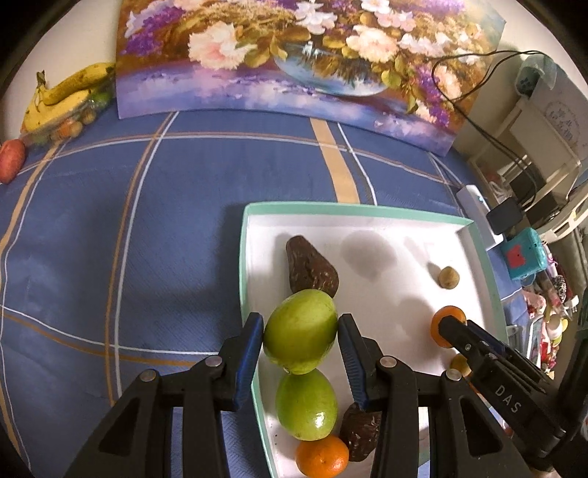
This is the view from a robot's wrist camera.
the white tray at (368, 224) or the green fruit at (300, 331) farther away = the white tray
depth of the surface at (258, 132) = 23.6 cm
camera-nearest of the surface at (404, 193) and the surface at (223, 281) = the surface at (223, 281)
the surface at (192, 254) depth estimate = 16.1 cm
distance camera to the surface at (116, 246) = 14.4 cm
viewer distance to the surface at (203, 245) = 16.5 cm
the green fruit at (300, 331) ↔ the surface at (192, 254) distance = 10.6 cm
depth of the surface at (289, 364) = 10.5 cm
